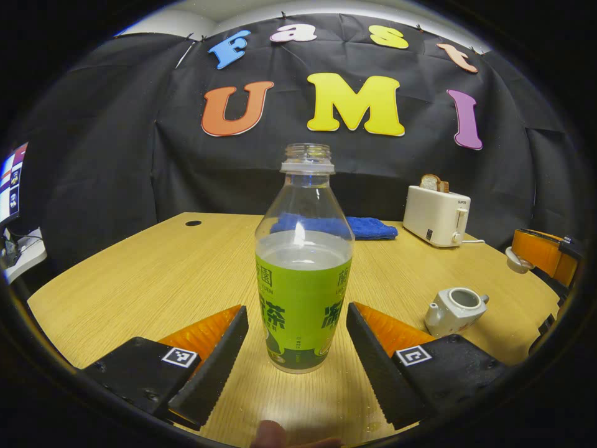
- Does the spot at (138, 193) appear deeper in the image than the spot at (242, 291)?
- yes
- Which has more distance from the camera: the spot at (250, 156) or the spot at (219, 236)?
- the spot at (250, 156)
- how far away is the spot at (367, 115) from the camera in this shot
[cm] No need to be exact. Spell it out.
- fifty-four centimetres
- Camera distance of the spot at (361, 199)? [cm] No need to be exact. Spell it out.
- sixty-two centimetres
- Check whether the distance from the camera to the spot at (138, 308) exceeds 40 centimetres.
- no
